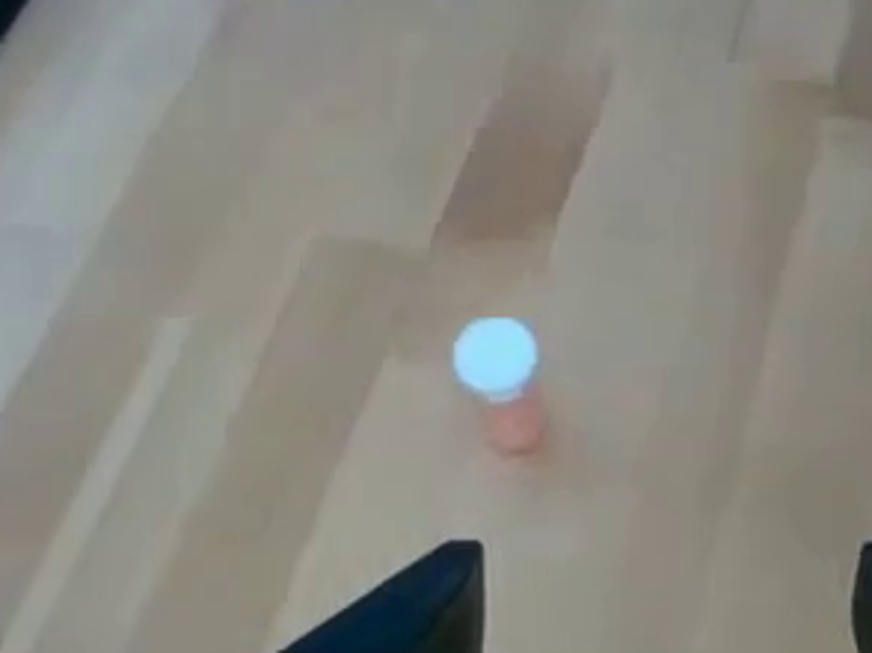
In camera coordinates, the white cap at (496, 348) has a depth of 12 in.
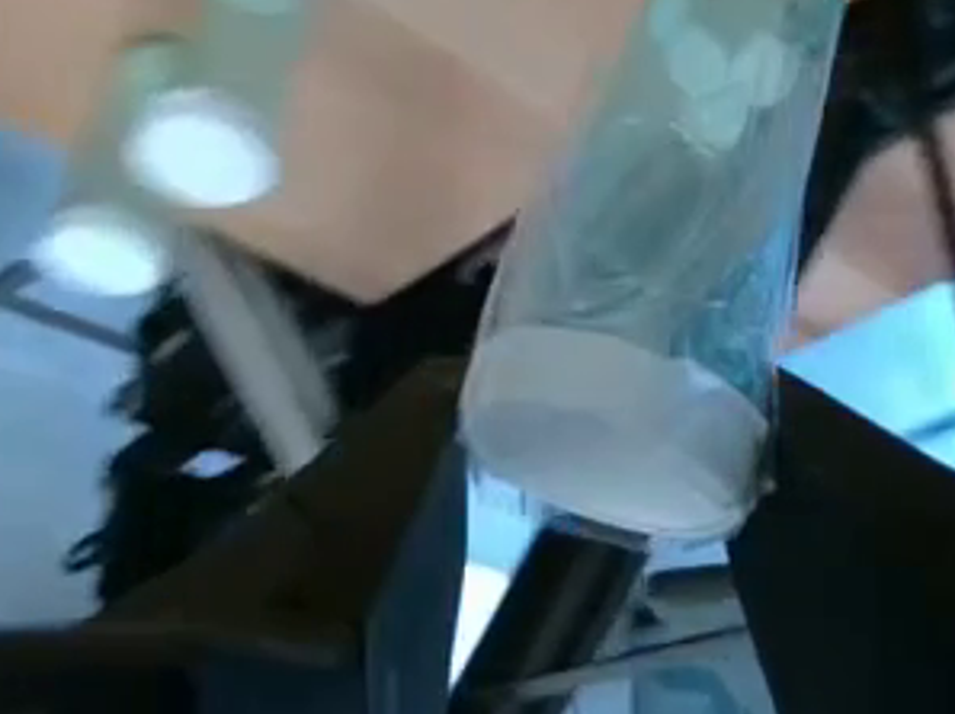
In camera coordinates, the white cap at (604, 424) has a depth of 3 in.
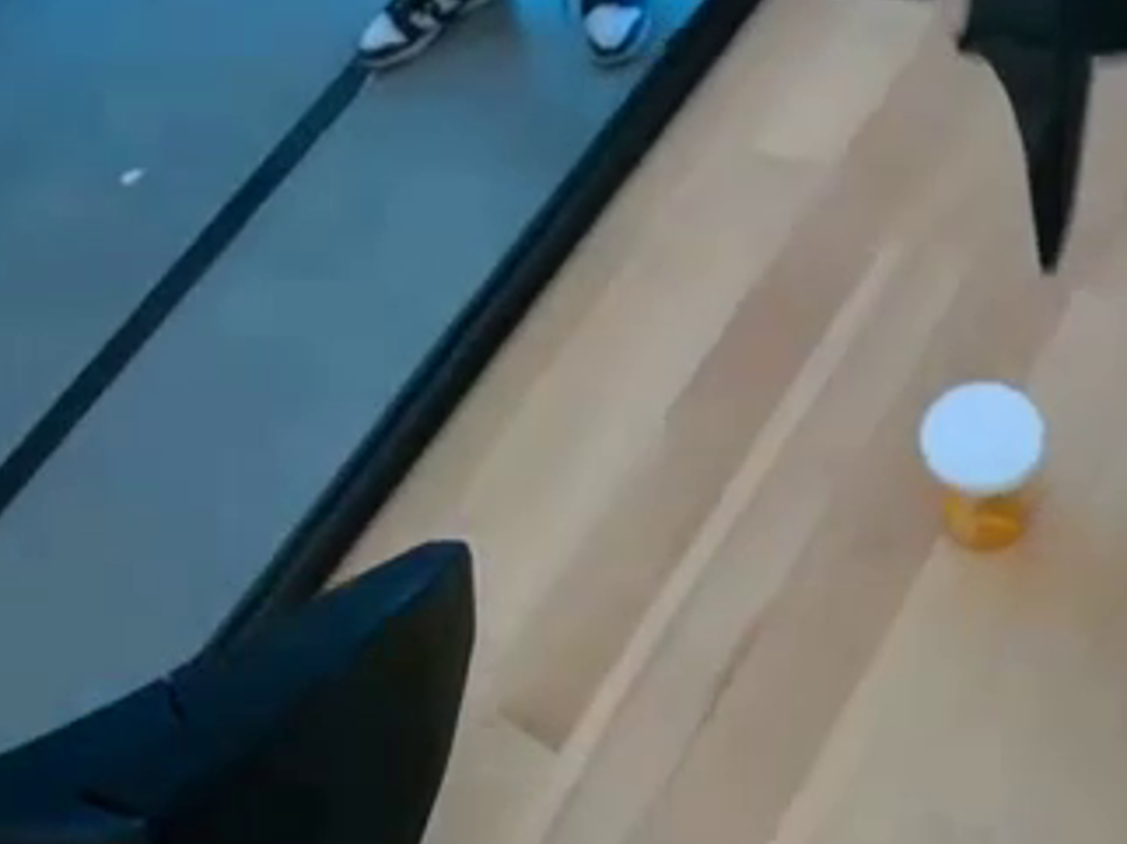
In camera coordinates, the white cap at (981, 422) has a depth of 17 in.
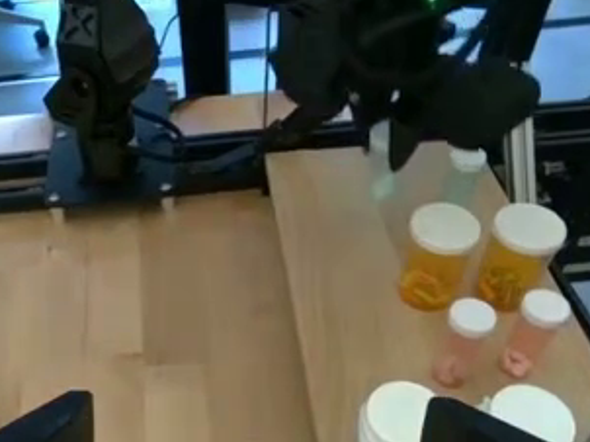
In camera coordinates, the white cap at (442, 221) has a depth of 17 in.
